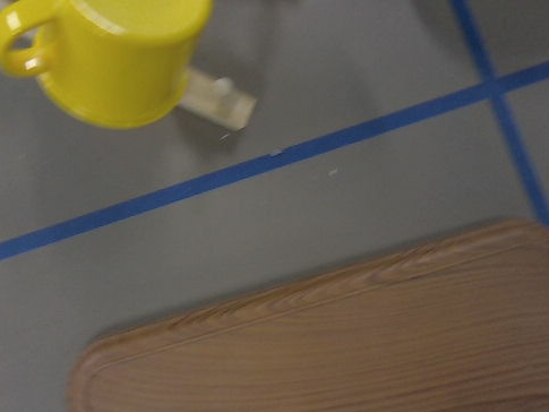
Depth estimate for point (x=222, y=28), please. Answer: 31.2 centimetres
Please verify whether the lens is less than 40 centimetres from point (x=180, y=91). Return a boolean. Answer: true
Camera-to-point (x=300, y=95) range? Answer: 31.5 centimetres
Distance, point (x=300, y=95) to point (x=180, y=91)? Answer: 9.4 centimetres
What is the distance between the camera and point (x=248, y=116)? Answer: 31.2 centimetres
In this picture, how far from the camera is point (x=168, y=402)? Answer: 29.8 centimetres
